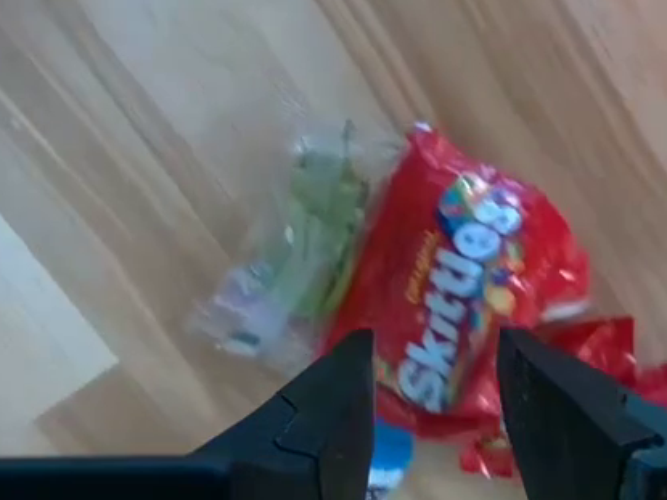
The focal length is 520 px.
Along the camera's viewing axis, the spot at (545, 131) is 0.146 m out.
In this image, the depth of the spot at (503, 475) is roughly 0.154 m.
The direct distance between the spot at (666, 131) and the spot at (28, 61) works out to 0.182 m.
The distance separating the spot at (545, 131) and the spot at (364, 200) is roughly 0.057 m.
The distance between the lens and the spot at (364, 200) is 0.151 m.
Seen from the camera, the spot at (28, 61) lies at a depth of 0.151 m.
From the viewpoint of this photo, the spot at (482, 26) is 0.144 m away.
